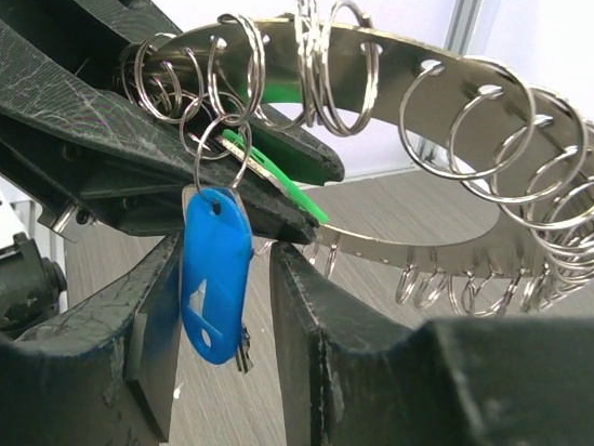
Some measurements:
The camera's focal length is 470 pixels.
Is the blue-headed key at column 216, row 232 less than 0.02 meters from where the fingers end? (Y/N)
N.

